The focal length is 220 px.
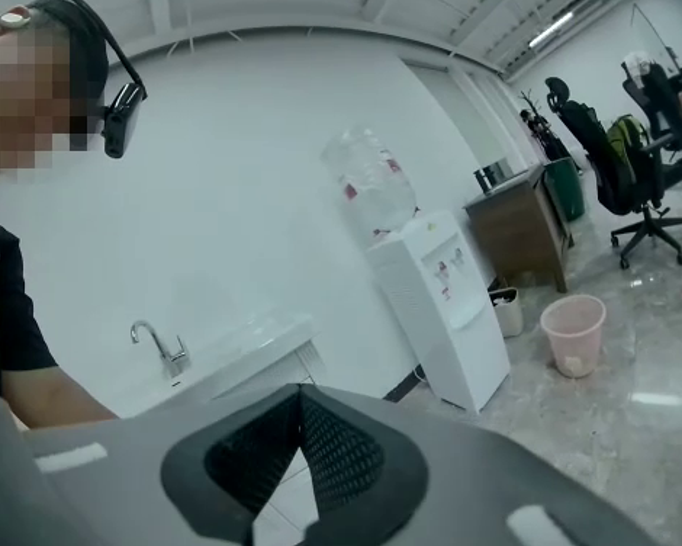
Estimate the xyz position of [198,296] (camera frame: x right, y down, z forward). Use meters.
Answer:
(-0.614, 0.104, 0.817)

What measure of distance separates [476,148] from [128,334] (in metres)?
3.571

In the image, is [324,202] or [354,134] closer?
[354,134]

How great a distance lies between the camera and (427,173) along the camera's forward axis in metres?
1.550

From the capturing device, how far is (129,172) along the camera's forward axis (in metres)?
0.736

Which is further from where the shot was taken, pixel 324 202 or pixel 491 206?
pixel 491 206

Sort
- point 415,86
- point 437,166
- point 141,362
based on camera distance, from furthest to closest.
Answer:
point 415,86 → point 437,166 → point 141,362

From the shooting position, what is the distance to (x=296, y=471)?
1.484ft

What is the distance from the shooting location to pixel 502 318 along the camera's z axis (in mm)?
1135

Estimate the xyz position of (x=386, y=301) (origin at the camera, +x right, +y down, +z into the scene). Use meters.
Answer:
(0.253, 0.154, 1.203)

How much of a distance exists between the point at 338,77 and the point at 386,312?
1785mm

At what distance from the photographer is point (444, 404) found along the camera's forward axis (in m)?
0.972

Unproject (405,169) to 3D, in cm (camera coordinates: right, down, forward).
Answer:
(46.6, -72.2, 145.8)

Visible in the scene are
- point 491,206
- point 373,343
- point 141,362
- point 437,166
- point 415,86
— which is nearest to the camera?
point 141,362

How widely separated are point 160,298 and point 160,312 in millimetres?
64

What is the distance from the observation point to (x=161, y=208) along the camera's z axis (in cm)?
79.5

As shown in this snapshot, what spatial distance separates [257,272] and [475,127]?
340.2 centimetres

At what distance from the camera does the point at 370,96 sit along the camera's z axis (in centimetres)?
149.6

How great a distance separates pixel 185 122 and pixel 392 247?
1281 millimetres

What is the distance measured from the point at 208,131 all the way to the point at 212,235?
0.630m

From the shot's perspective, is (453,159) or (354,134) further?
(453,159)

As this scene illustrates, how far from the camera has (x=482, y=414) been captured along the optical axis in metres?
0.796

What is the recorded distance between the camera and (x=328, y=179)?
1182 mm
